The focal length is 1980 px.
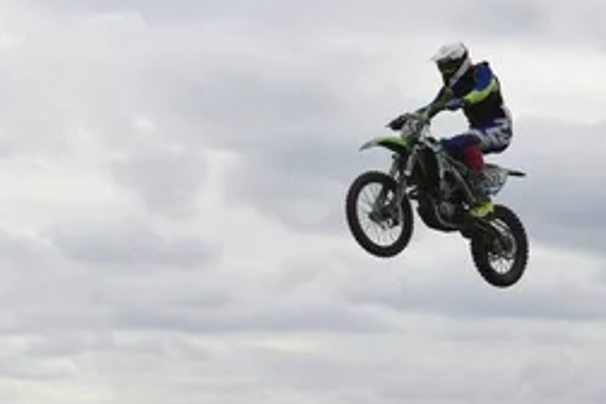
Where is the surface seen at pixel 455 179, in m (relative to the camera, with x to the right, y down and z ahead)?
(2.03, -0.30, 26.37)

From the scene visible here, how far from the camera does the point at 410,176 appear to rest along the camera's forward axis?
25.7 meters

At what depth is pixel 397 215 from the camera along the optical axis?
25355mm

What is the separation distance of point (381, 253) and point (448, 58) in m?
2.66

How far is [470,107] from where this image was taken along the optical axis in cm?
2630

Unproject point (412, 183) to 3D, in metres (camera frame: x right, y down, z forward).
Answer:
(1.43, -0.23, 25.87)

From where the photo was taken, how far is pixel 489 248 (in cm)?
2736

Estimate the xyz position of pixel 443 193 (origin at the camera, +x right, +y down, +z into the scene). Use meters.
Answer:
(1.86, -0.11, 26.20)

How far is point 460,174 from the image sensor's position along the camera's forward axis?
26.4 m

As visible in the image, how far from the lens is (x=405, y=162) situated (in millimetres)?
25429

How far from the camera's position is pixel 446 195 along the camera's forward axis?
2628 cm

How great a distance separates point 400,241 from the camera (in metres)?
25.3

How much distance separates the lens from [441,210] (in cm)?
2632
